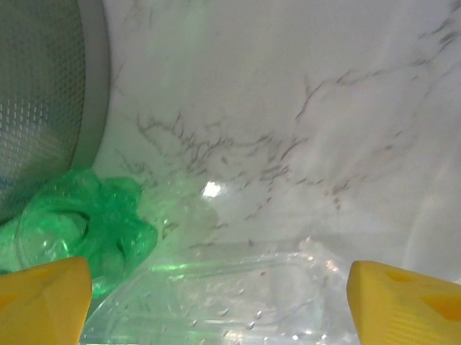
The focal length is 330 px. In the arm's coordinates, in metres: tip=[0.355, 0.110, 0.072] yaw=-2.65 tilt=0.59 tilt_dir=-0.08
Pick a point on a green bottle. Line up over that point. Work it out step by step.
Green bottle: at (81, 216)
Spot straight below the gripper: (287, 217)
Gap right in the image ~ -0.078 m
Gap up in the image ~ 0.001 m
Image right, in the arm's axes = (cos(yaw), sin(yaw)) = (cos(-2.65), sin(-2.65)) = (-0.882, -0.472)
Image up, in the arm's axes = (-sin(yaw), cos(yaw)) = (0.472, -0.882)
Move = gap right * image right + gap up * image up = -0.078 * (-0.882, -0.472) + 0.001 * (0.472, -0.882) = (0.069, 0.036) m
New position = tip + move = (0.355, 0.110) + (0.069, 0.036) = (0.424, 0.146) m
Length of the move = sqrt(0.069**2 + 0.036**2) = 0.078 m
Lined up already (within 0.02 m)? 0.078 >= 0.02, so no
